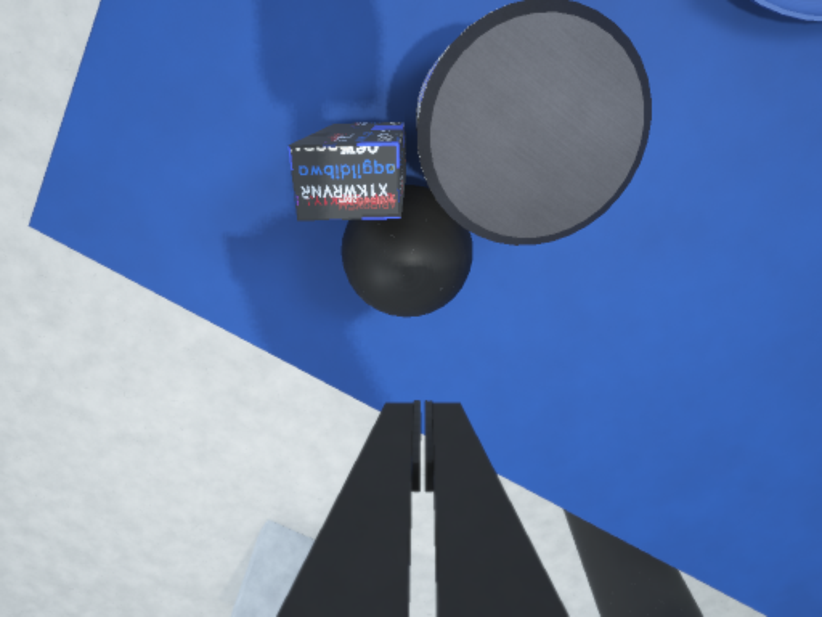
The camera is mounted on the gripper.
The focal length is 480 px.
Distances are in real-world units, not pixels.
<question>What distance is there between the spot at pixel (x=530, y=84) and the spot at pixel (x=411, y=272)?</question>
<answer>about 9.5 cm</answer>
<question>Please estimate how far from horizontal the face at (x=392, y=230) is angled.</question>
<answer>about 37°</answer>
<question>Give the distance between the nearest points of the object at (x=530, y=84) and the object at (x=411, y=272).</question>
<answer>about 0.5 cm</answer>
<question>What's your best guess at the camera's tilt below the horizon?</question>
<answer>about 65°</answer>
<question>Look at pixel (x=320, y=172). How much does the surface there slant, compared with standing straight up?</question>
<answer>about 90°</answer>
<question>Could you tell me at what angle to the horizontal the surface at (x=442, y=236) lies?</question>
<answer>about 43°</answer>
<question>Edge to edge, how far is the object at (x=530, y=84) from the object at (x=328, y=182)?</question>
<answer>about 0.6 cm</answer>
